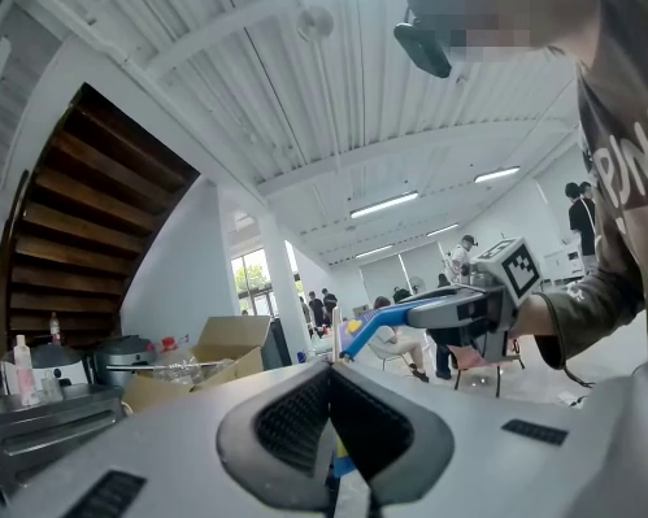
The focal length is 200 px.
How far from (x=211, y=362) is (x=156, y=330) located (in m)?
1.062

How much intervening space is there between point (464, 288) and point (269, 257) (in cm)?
233.8

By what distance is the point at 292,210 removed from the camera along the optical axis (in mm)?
3073

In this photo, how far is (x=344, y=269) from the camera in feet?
15.745

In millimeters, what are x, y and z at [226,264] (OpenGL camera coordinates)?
(-810, -39, -1537)

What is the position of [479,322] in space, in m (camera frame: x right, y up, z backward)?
(0.210, -0.084, -0.215)

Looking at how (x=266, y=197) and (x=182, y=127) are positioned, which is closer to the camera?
(x=182, y=127)

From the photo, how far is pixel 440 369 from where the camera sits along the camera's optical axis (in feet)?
6.183

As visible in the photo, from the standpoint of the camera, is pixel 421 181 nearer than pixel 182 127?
No

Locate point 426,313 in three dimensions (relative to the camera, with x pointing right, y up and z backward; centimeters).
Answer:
(12.3, -6.5, -21.4)

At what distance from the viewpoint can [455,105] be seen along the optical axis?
1.672 m

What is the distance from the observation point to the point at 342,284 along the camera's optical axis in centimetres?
473.2

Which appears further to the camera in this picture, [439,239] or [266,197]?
[439,239]

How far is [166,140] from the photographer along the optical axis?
108.5cm

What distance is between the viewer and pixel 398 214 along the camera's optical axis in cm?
390.4

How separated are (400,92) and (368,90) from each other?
0.350 metres

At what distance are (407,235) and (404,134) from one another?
8.400 feet

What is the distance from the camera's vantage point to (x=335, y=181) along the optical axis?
2636 millimetres

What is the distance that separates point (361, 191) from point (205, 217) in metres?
2.303

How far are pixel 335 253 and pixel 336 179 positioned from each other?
6.752 ft

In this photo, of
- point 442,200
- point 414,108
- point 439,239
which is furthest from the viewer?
point 439,239

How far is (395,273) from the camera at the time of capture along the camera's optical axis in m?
4.638

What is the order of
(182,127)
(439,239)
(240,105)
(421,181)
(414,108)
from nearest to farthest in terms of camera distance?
1. (182,127)
2. (240,105)
3. (414,108)
4. (421,181)
5. (439,239)
